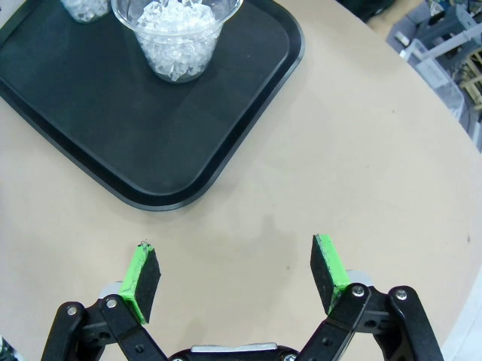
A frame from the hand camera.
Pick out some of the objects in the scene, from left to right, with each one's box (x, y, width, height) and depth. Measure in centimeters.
- black tray: [0, 0, 304, 211]; 22.8 cm
- clear plastic cup: [111, 0, 132, 83]; 18.2 cm

